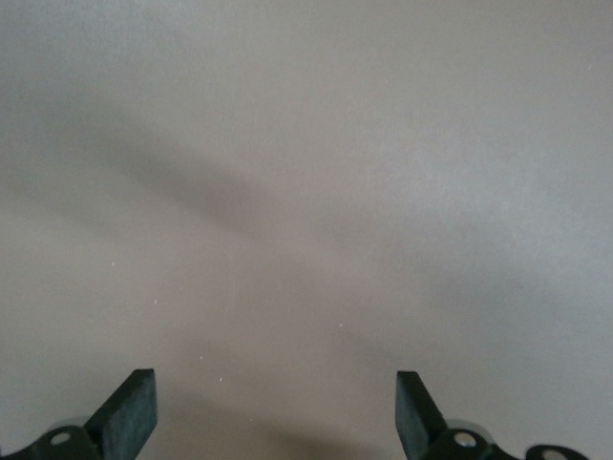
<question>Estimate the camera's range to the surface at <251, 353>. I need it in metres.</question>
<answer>0.33 m.</answer>
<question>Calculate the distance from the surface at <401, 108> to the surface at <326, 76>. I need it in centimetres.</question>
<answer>6 cm.</answer>
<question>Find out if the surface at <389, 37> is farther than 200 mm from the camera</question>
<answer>Yes.</answer>
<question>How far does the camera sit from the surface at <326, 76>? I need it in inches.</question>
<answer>11 in.</answer>
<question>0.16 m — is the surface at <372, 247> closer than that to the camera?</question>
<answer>No.</answer>
